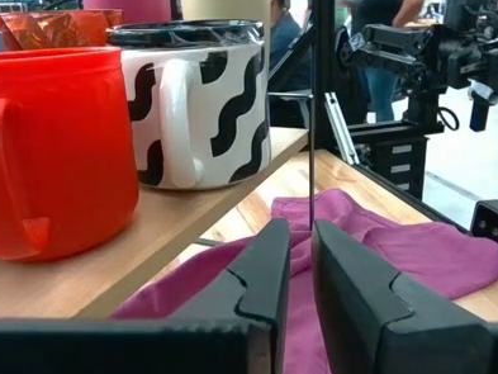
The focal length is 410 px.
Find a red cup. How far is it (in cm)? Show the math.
Pixel: (143, 5)
Edge pixels: (84, 7), (169, 7)
Size in pixels = 169 - 84 = 85 px
True size ~ 7.1 cm
Distance from the camera = focal length * true size / size in pixels = 410 * 7.1 / 85 = 34.2 cm
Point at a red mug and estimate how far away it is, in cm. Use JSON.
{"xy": [25, 109], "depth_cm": 15.2}
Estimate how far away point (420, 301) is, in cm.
6.3
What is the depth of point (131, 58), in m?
0.23
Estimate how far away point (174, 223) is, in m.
0.22
